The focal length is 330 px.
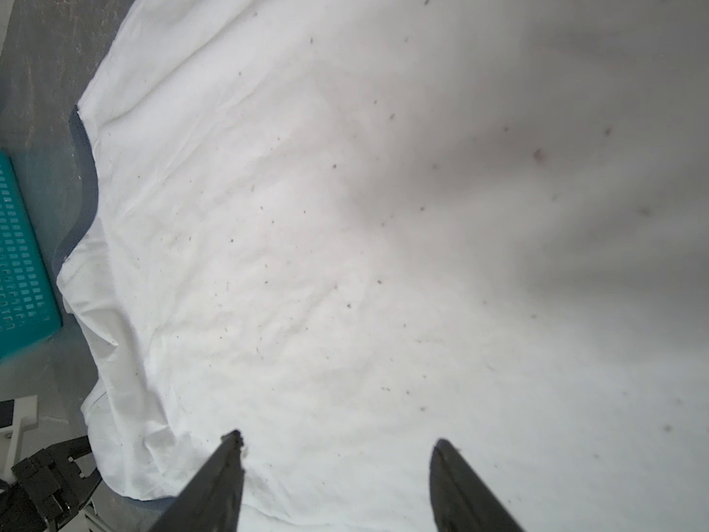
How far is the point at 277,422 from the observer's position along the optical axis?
23.6 centimetres

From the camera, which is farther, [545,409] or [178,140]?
[178,140]

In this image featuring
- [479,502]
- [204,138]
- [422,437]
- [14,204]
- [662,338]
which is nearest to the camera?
[479,502]

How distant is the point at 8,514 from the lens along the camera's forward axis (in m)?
0.31

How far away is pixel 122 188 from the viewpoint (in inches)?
11.89

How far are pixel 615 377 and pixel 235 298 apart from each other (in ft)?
0.71

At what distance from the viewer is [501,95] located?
12.6 centimetres

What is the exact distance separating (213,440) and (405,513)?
19.0cm

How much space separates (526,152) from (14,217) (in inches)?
26.76

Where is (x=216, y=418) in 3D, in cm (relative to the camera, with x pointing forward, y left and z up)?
(28.1, 12.1, -12.4)

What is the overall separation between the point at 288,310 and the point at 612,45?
0.19 meters

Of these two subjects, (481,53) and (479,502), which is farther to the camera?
(481,53)

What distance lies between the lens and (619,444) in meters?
0.12

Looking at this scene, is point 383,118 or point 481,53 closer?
point 481,53

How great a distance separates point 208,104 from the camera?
214 millimetres

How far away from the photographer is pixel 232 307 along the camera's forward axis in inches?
9.42

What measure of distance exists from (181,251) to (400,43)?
0.22 m

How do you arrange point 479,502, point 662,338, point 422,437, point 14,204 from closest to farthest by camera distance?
point 479,502 < point 662,338 < point 422,437 < point 14,204

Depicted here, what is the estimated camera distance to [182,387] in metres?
0.31

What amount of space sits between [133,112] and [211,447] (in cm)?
28.3

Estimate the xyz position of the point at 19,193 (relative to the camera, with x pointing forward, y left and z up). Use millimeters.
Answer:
(493, 526, 106)

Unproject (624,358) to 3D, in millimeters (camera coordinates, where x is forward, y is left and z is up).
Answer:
(120, -97, -31)
